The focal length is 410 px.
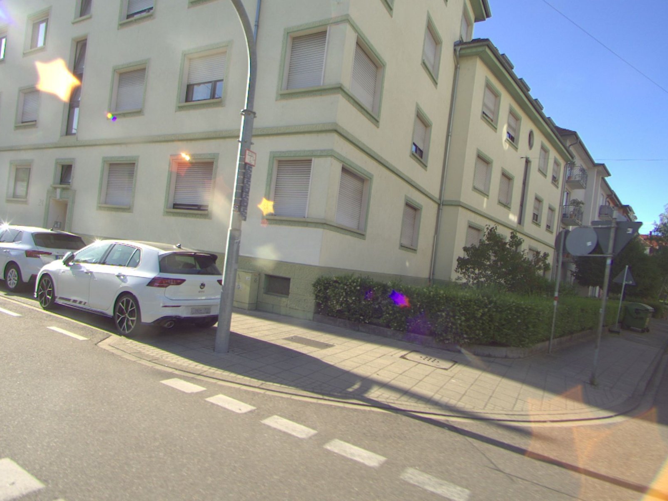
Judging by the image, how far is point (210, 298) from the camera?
22.5 feet

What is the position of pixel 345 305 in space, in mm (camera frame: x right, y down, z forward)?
(242, 1181, 9207)

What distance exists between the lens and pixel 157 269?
6.31m

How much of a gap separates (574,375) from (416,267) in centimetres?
830

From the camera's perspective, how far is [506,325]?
829 centimetres

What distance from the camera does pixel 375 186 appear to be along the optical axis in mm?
12199

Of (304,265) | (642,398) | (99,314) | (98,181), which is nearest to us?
(99,314)

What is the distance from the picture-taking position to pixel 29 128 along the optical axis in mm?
16969

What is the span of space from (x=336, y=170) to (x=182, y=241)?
5.20 metres

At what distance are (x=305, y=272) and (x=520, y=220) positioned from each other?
751 inches

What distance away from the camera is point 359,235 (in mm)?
11406

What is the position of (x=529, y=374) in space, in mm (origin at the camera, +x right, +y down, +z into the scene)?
(3551, 2170, 7627)

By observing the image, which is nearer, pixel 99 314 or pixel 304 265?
pixel 99 314

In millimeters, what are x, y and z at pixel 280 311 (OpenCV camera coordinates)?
(-1320, 1443, 10081)

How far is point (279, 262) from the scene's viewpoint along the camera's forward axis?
10326mm

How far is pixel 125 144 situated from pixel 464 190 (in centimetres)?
1334

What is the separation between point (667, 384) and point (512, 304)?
415cm

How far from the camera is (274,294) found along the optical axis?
10452 millimetres

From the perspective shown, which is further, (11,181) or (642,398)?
(11,181)

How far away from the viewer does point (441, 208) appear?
18.1 metres

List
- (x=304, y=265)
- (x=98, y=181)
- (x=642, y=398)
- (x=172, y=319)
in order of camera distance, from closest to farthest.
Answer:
(x=172, y=319) → (x=642, y=398) → (x=304, y=265) → (x=98, y=181)

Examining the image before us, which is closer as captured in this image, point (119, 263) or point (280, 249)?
point (119, 263)

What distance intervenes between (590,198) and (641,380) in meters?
33.4
